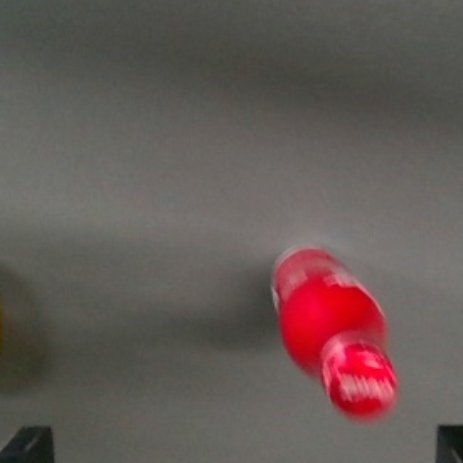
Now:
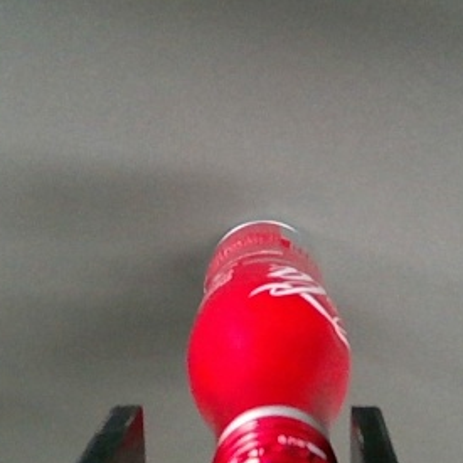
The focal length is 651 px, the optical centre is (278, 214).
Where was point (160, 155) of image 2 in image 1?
[237, 198]
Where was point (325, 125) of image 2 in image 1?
[355, 178]
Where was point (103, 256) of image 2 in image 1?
[193, 270]
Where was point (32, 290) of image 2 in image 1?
[141, 294]
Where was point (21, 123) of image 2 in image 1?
[139, 173]
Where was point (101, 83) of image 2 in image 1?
[198, 146]
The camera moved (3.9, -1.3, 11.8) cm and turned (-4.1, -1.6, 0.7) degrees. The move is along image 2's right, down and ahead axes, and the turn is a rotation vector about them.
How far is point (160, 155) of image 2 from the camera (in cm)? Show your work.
Same point in image 1: (237, 198)
Lens distortion: small
Without the rotation = (237, 198) rotated by (4.1, 1.6, -0.7) degrees = (255, 152)
Disparity in x = 255 - 160 = 95 px
Pixels from centre = 255 - 278 = -23 px
Depth = (focal length * move right - pixels from centre * move ahead) / disparity = (651 * 3.9 - (-23) * 11.8) / 95 = (2538.9 - (-271.4)) / 95 = 2810.3 / 95 = 29.6 cm
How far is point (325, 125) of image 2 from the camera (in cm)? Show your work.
Same point in image 1: (355, 178)
Lens distortion: small
Without the rotation = (355, 178) rotated by (4.1, 1.6, -0.7) degrees = (373, 130)
Disparity in x = 373 - 325 = 48 px
Pixels from centre = 373 - 278 = 95 px
Depth = (focal length * move right - pixels from centre * move ahead) / disparity = (651 * 3.9 - 95 * 11.8) / 48 = (2538.9 - 1121) / 48 = 1417.9 / 48 = 29.5 cm
